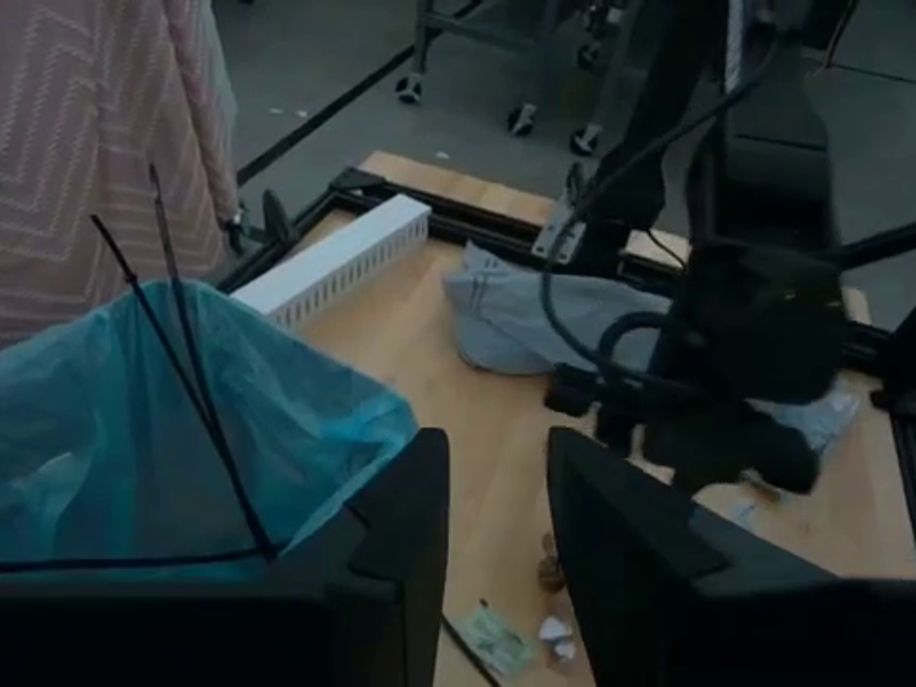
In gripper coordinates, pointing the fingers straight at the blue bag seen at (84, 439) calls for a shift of 8.1 inches left and 4.1 inches down.
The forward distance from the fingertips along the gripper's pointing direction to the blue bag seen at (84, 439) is 7.7 inches.
